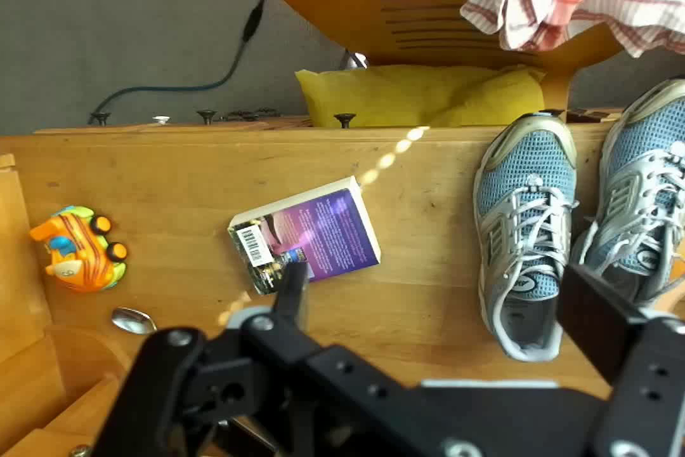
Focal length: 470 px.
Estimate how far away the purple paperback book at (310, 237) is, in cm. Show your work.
Physical size ~ 17.2 cm
Endpoints: (242, 259), (369, 219)
Size in pixels = sqrt((369 - 242)**2 + (259 - 219)**2) = 133 px
Distance from the camera = focal length * physical size / size in pixels = 470 * 17.2 / 133 = 60.8 cm
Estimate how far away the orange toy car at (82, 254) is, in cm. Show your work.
Physical size ~ 12.1 cm
Endpoints: (57, 211), (103, 289)
Size in pixels = sqrt((103 - 57)**2 + (289 - 211)**2) = 91 px
Distance from the camera = focal length * physical size / size in pixels = 470 * 12.1 / 91 = 62.5 cm
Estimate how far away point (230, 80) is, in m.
1.333
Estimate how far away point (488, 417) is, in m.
0.087
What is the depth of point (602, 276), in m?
0.479
